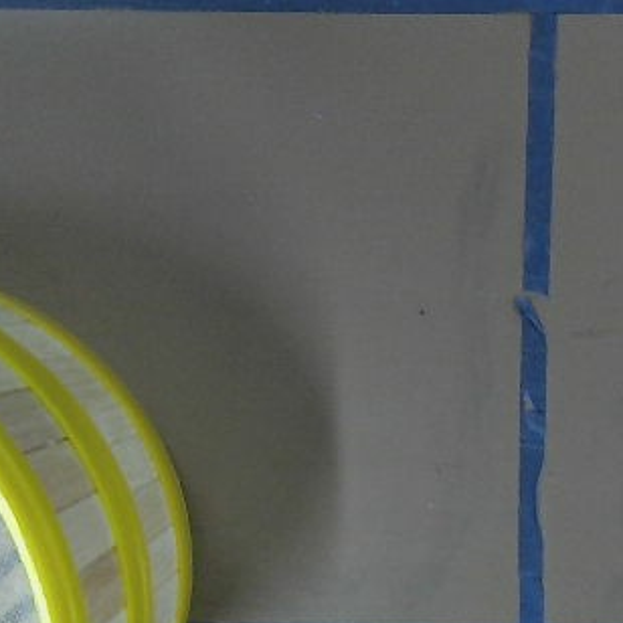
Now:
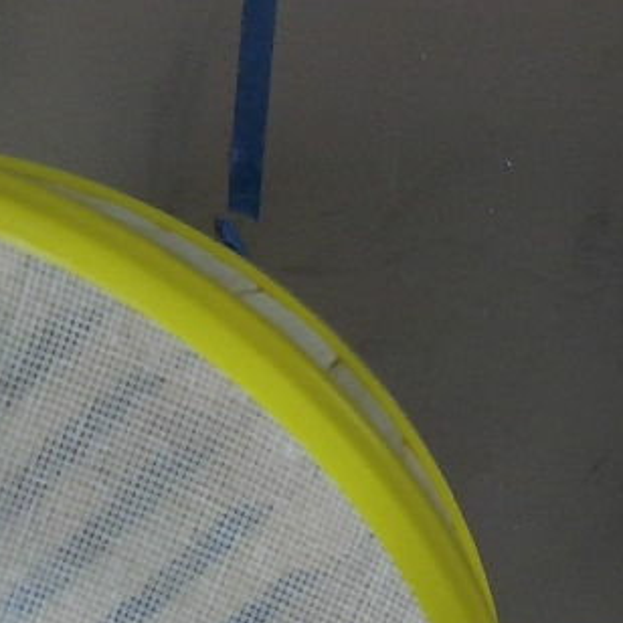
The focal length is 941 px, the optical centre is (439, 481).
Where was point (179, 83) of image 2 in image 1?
[478, 192]
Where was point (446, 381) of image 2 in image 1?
out of view
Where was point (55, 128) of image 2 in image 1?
[378, 240]
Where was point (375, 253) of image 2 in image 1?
out of view
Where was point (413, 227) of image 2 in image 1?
out of view
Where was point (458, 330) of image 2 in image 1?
out of view
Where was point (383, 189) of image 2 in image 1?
out of view
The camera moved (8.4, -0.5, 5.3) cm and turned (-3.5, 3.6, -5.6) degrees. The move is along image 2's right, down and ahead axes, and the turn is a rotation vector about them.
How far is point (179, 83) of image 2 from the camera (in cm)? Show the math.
In image 1: (478, 192)
Lens distortion: small
Corrected for the turn = (478, 192) rotated by (3.5, -3.6, 5.6) degrees = (451, 131)
Disparity in x = 451 - 179 = 272 px
Pixels from centre = 451 - 439 = 12 px
Depth = (focal length * move right - pixels from centre * move ahead) / disparity = (941 * 8.4 - 12 * 5.3) / 272 = (7904.4 - 63.6) / 272 = 7840.8 / 272 = 28.8 cm
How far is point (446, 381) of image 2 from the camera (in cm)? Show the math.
In image 1: out of view, so can't triangulate
Depth by eye ~ 31.2 cm
